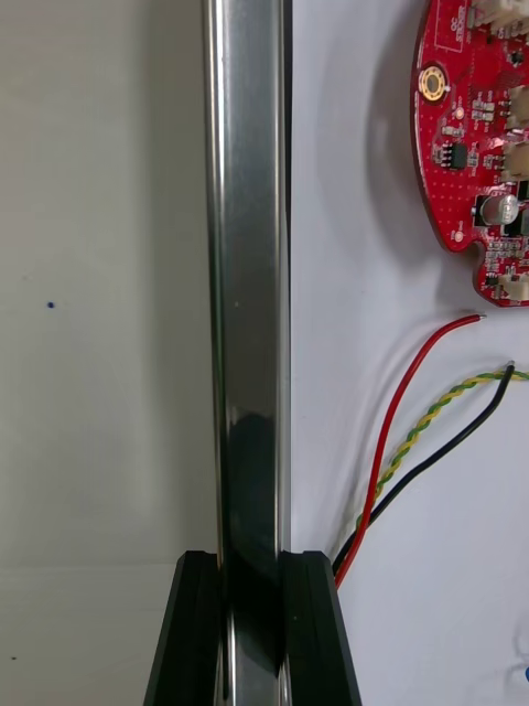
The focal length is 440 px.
Q: What depth does the camera see pixel (140, 592) at, in centimeters? Return JSON.
A: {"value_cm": 14.7}
Q: In terms of depth, which comes first from the camera: pixel (509, 548) or pixel (119, 151)? Return JSON.
A: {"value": "pixel (119, 151)"}
Q: Need depth of pixel (166, 470) from the camera. Use centimeters. Return JSON.
A: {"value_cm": 13.9}
Q: Distance between pixel (166, 470) and pixel (446, 527) please
Use centimeters. Return JSON.
A: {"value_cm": 10.3}
